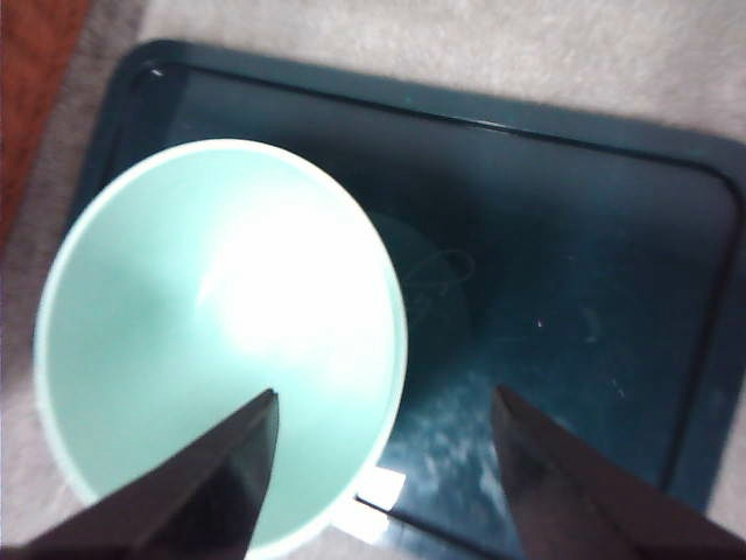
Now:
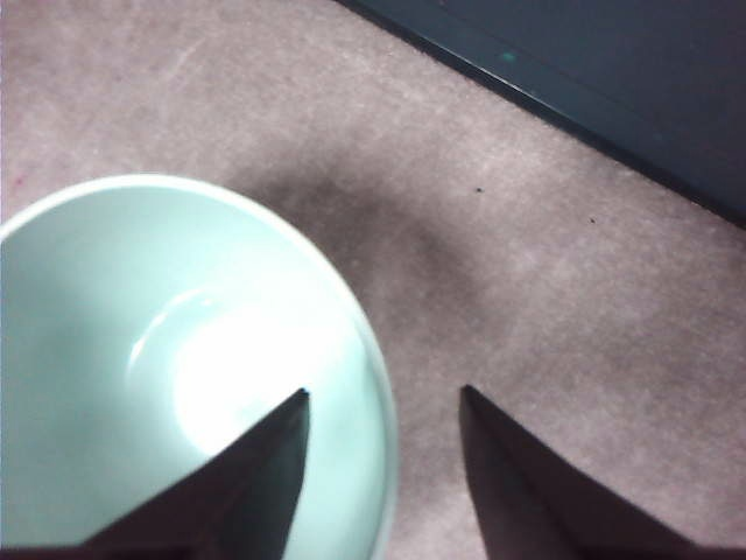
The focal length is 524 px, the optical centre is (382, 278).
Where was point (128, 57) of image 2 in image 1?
[29, 496]
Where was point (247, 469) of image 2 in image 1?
on the gripper
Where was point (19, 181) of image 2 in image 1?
out of view
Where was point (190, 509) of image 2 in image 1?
on the gripper
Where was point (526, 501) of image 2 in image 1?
on the gripper
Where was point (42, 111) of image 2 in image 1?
out of view
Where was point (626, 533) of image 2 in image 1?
on the gripper
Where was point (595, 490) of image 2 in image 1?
on the gripper
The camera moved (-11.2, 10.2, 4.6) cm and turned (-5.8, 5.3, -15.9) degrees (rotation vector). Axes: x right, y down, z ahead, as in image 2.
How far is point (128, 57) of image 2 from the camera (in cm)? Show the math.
Same point in image 1: (29, 496)
Lens distortion: small
With the camera's turn undone = (29, 496) rotated by (5.8, -5.3, 15.9) degrees = (-77, 335)
Disparity in y = 335 - 57 = 278 px
Pixels from centre = 335 - 278 = 57 px
Depth = (focal length × move down - pixels from centre × move ahead) / disparity = (524 × 10.2 - 57 × 4.6) / 278 = (5344.8 - 262.2) / 278 = 5082.6 / 278 = 18.3 cm
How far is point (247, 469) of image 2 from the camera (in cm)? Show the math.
Same point in image 1: it moves with the camera, so can't triangulate
Depth ≈ 8.5 cm
